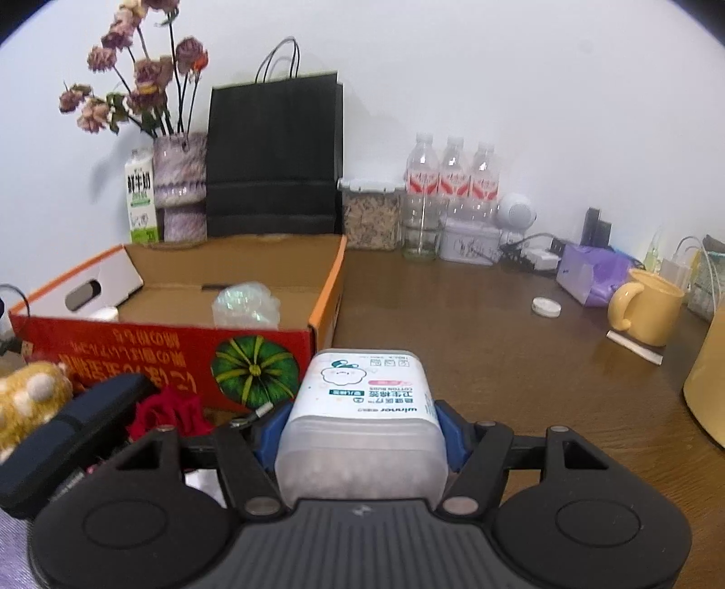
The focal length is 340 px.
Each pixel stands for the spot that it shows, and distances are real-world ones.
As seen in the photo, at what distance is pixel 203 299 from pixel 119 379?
223mm

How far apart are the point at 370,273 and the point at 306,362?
314mm

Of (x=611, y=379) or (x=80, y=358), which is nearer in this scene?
(x=80, y=358)

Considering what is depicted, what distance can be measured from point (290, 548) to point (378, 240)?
0.586m

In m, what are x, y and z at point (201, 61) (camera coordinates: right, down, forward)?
(-0.254, -0.417, 0.361)

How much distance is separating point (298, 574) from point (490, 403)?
0.763ft

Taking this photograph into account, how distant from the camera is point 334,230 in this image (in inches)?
22.92

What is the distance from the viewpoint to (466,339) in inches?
12.98

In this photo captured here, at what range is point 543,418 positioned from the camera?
0.225 metres

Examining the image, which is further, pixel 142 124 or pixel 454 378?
pixel 142 124

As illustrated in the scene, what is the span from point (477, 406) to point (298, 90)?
556 mm

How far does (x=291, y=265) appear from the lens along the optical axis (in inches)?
15.84

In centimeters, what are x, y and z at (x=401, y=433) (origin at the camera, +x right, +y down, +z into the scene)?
(1.1, 2.9, 9.0)

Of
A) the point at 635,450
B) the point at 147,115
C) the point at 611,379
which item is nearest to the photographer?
the point at 635,450

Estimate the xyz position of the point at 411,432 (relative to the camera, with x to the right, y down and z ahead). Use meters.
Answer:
(0.013, 0.029, 0.090)

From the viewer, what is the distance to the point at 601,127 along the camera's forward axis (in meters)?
0.523

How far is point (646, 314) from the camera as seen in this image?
1.052ft

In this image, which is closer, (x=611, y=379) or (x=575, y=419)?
(x=575, y=419)

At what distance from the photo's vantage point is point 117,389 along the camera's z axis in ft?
0.558

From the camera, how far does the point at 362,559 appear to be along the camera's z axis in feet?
0.140

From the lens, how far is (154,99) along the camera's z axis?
41.1 centimetres

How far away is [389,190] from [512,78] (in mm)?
390

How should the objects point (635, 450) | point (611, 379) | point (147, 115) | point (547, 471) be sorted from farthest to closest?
point (147, 115), point (611, 379), point (635, 450), point (547, 471)
